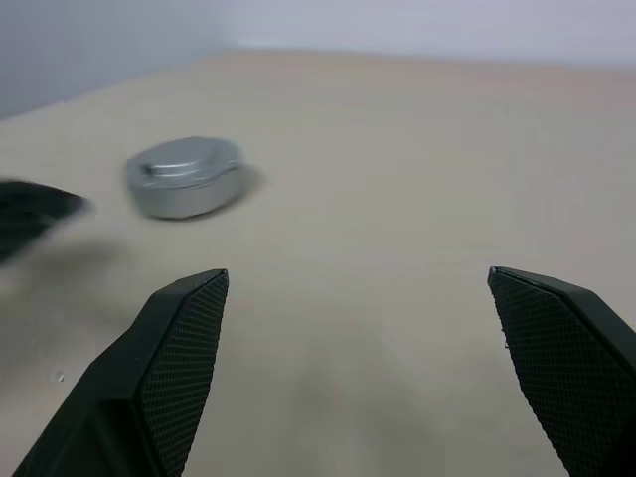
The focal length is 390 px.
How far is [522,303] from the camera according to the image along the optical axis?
8.8 centimetres

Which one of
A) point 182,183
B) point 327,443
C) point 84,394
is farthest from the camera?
point 182,183

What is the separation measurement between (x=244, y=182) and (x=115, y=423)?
0.924ft

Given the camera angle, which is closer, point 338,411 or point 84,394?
point 84,394

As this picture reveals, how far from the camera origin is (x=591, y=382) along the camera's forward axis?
0.066 meters

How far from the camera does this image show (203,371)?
83 mm

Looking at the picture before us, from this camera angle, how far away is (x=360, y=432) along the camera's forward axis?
14.3 centimetres

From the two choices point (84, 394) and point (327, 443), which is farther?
point (327, 443)

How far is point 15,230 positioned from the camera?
0.169 m

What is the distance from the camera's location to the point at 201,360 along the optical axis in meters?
0.082

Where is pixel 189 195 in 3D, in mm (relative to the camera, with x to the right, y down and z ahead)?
(-90, -31, 281)

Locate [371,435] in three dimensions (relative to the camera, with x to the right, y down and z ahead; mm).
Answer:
(21, 71, 142)

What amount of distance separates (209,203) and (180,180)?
2.6cm

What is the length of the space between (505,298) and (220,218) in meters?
0.223

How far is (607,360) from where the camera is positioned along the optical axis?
62mm

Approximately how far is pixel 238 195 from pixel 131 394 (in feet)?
0.859

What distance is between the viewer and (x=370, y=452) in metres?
0.137

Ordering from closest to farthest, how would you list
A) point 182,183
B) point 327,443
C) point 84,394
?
point 84,394, point 327,443, point 182,183

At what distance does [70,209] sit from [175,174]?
97mm

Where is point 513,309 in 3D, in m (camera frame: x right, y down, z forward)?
(0.047, 0.017, 0.092)

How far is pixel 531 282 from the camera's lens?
0.085m

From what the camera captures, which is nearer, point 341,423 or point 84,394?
point 84,394

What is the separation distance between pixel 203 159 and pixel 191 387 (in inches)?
9.27
